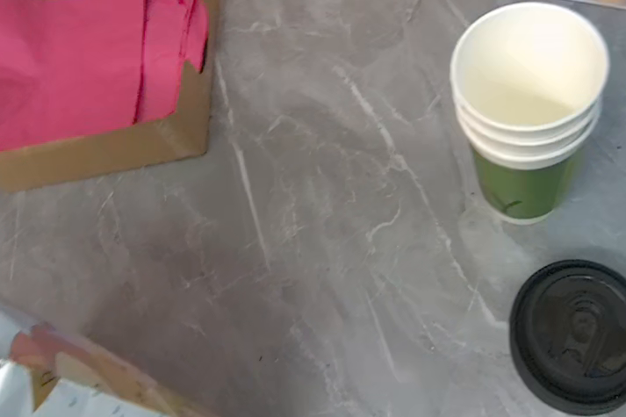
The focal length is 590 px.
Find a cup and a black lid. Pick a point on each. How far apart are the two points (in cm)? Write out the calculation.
Cup: at (530, 59), depth ≈ 35.8 cm
Black lid: at (583, 333), depth ≈ 36.9 cm
Difference across the image ≈ 16.2 cm
Depth difference = 36.9 - 35.8 = 1.1 cm
Straight-line distance = √(difference across the image² + depth difference²) = √(16.2² + 1.1²) = 16.2 cm
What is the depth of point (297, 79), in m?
0.564
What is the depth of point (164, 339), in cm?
45.9
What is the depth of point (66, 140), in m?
0.504
